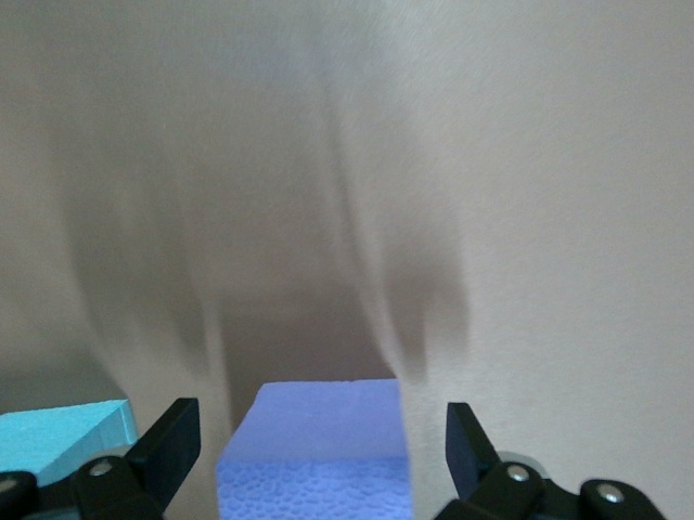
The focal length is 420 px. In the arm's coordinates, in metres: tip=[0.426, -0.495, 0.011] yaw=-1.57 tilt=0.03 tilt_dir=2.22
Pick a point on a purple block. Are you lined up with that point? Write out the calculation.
Purple block: at (317, 450)
Spot straight below the gripper: (324, 423)
Error right in the picture ~ 0.002 m
Error up in the picture ~ 0.011 m, ignoring height (the point only appears below the landing spot because of the viewpoint)
Picture right, in the arm's axes = (cos(yaw), sin(yaw)) = (cos(-1.57), sin(-1.57)) = (0.001, -1.000)
Picture up, in the arm's axes = (-sin(yaw), cos(yaw)) = (1.000, 0.001)
Move = error right * picture right + error up * picture up = 0.002 * (0.001, -1.000) + 0.011 * (1.000, 0.001) = (0.011, -0.002) m
Goal = tip + move = (0.426, -0.495) + (0.011, -0.002) = (0.437, -0.497) m
Distance to move = sqrt(0.011**2 + (-0.002)**2) = 0.011 m
Lined up (within 0.02 m)? 0.011 < 0.02, so yes
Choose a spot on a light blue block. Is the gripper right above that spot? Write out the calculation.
Light blue block: at (47, 443)
Spot straight below the gripper: (324, 423)
Error right in the picture ~ -0.101 m
Error up in the picture ~ -0.001 m
Picture right, in the arm's axes = (cos(yaw), sin(yaw)) = (cos(-1.57), sin(-1.57)) = (0.001, -1.000)
Picture up, in the arm's axes = (-sin(yaw), cos(yaw)) = (1.000, 0.001)
Move = error right * picture right + error up * picture up = -0.101 * (0.001, -1.000) + (-0.001) * (1.000, 0.001) = (-0.001, 0.101) m
Goal = tip + move = (0.426, -0.495) + (-0.001, 0.101) = (0.425, -0.394) m
Distance to move = sqrt((-0.001)**2 + 0.101**2) = 0.101 m
Lined up (within 0.02 m)? 0.101 >= 0.02, so no
